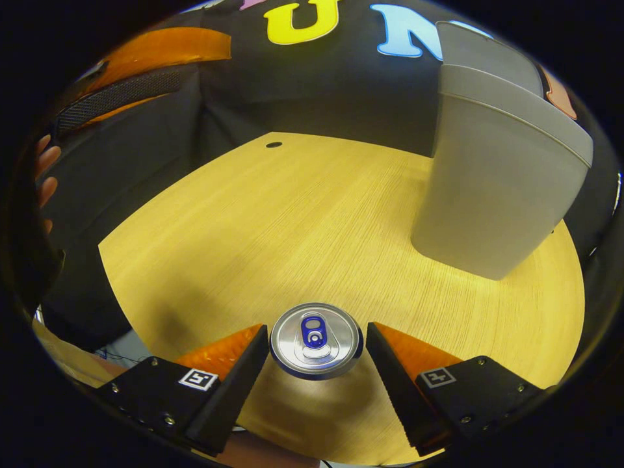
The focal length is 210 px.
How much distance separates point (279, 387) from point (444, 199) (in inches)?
11.72

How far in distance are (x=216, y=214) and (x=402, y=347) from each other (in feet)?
1.267

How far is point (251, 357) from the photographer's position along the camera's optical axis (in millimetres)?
100

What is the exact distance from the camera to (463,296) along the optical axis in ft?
0.702

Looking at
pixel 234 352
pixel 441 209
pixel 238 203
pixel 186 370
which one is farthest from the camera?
pixel 238 203

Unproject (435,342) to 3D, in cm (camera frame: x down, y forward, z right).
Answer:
(14.1, 17.6, 14.2)

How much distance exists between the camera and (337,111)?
20.60 inches

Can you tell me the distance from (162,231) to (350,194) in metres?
0.402

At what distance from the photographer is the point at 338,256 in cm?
28.3

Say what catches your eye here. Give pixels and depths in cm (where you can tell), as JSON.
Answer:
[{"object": "upright pop can", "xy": [314, 340], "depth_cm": 11.8}, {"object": "bin", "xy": [496, 175]}]

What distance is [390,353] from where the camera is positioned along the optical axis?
95 mm

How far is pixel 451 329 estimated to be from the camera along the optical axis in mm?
183

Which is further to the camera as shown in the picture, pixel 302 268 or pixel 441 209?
pixel 302 268

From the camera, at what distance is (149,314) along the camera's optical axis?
22.4 centimetres

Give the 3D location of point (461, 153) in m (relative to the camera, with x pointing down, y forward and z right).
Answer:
(-0.092, 0.152, 0.147)

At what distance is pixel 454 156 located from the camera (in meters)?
0.162

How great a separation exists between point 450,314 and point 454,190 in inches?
6.70

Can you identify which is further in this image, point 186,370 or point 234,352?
point 234,352
